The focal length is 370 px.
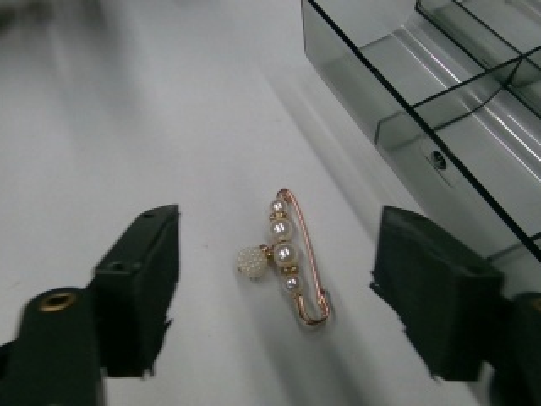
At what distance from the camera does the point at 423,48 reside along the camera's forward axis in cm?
18.4

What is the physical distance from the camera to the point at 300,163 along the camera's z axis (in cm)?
16.5

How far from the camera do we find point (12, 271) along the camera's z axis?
0.518ft

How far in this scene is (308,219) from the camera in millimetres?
153

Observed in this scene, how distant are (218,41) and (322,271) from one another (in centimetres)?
14.4

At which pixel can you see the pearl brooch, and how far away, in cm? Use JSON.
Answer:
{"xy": [289, 257], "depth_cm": 14.1}

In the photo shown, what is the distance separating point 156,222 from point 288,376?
0.08 meters

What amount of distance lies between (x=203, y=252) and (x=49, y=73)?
16.2 cm

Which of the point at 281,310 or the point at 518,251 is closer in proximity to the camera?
the point at 518,251

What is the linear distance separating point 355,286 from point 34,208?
0.15 metres

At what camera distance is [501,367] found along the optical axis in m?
0.06

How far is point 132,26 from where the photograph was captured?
225mm

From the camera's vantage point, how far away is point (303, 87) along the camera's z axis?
0.605ft

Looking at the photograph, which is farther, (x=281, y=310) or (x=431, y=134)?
(x=281, y=310)

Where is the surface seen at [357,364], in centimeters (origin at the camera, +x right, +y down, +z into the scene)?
(2.9, 5.5, 12.7)

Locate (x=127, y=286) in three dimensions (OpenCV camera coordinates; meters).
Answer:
(-0.025, 0.015, 0.063)

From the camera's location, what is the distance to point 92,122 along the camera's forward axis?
193mm

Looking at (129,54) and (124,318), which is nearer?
(124,318)
